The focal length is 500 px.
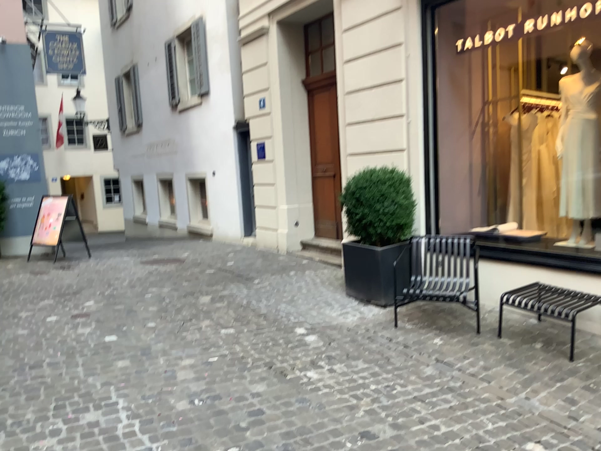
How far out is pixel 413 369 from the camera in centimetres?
382

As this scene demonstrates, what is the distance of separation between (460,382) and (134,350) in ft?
8.46

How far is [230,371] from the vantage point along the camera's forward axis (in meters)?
3.71

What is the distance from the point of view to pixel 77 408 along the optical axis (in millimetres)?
3045

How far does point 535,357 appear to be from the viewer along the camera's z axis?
3.95 metres

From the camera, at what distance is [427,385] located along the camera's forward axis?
3.52 meters

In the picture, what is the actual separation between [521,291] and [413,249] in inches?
40.8

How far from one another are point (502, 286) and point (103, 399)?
3762 mm

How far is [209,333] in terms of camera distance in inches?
181

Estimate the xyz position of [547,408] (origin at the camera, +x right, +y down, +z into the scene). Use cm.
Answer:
(161, 117, 318)

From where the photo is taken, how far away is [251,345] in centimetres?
431

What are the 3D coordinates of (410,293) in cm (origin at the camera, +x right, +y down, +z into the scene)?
(114, 67, 493)

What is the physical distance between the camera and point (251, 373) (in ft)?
12.1

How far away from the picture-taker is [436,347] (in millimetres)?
4246

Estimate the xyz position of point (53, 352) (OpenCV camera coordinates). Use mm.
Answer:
(-1965, 1030, 4055)
